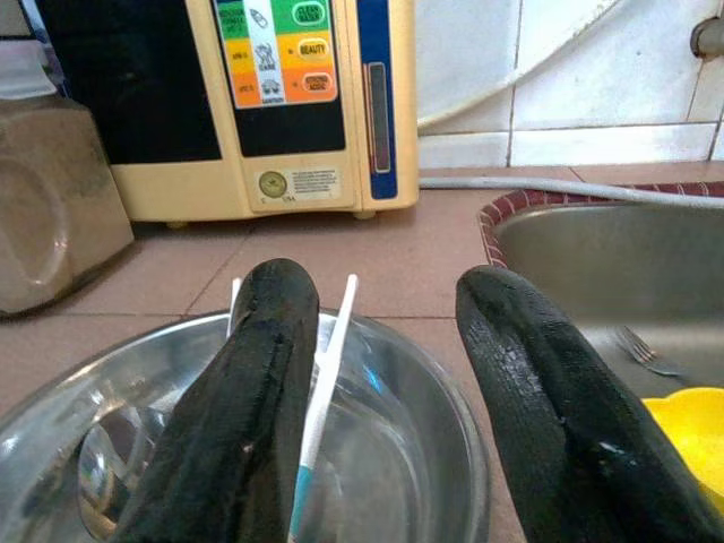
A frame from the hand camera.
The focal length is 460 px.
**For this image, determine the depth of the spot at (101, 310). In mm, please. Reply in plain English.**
The camera is separated from the spot at (101, 310) by 264 mm.

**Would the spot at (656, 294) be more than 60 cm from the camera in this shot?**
nope

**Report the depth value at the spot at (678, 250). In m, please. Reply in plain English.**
The estimated depth of the spot at (678, 250) from the camera is 0.389 m.

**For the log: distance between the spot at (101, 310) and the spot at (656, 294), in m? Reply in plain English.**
As the crow flies, the spot at (101, 310) to the spot at (656, 294) is 0.447 m.

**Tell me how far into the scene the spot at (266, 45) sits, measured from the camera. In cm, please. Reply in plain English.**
In this image, the depth of the spot at (266, 45) is roughly 26.8 cm.

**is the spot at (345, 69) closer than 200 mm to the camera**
nope

